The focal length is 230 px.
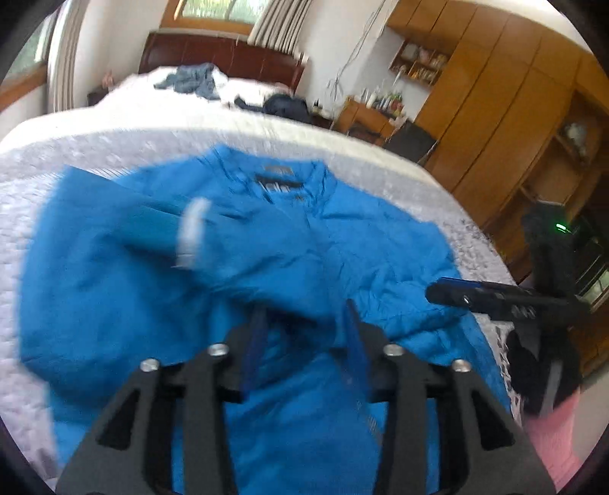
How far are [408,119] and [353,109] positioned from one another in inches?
39.07

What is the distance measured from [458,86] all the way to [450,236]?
180.2 centimetres

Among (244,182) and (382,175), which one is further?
(382,175)

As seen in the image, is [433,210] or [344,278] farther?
[433,210]

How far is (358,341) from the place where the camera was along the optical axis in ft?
0.299

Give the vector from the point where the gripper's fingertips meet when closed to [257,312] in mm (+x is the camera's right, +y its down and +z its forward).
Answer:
(-23, -5, -21)

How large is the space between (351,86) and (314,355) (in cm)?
325.4

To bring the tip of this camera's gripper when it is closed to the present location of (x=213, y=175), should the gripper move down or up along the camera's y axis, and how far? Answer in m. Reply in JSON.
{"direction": "up", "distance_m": 0.126}

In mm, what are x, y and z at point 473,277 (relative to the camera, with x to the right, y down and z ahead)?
(352, 57, 400)

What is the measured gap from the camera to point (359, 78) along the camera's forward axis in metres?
2.397

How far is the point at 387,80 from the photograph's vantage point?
2.405 metres

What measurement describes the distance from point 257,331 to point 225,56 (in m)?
2.745

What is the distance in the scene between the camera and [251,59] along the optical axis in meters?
1.833

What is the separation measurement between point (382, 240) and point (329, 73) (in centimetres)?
294.0

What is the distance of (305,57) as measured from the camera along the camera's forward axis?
78.03 inches

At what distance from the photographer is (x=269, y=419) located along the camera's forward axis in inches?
4.66

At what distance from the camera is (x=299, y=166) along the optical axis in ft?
1.182

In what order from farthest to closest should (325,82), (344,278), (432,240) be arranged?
1. (325,82)
2. (432,240)
3. (344,278)

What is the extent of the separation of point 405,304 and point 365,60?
3.241 meters

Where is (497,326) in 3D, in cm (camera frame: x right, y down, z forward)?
(38.0, 15.0, 33.0)

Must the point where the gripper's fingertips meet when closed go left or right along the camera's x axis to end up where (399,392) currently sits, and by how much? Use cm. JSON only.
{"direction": "right", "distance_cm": 2.9}

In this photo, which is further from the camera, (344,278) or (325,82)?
(325,82)

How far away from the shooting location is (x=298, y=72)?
210.5 cm

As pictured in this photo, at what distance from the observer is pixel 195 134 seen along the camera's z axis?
0.345m

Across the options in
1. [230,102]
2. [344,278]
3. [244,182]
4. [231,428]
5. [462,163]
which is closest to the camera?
[231,428]

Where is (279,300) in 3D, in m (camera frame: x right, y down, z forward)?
(-0.016, 0.029, 0.132)

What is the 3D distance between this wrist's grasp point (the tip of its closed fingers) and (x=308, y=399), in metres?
0.067
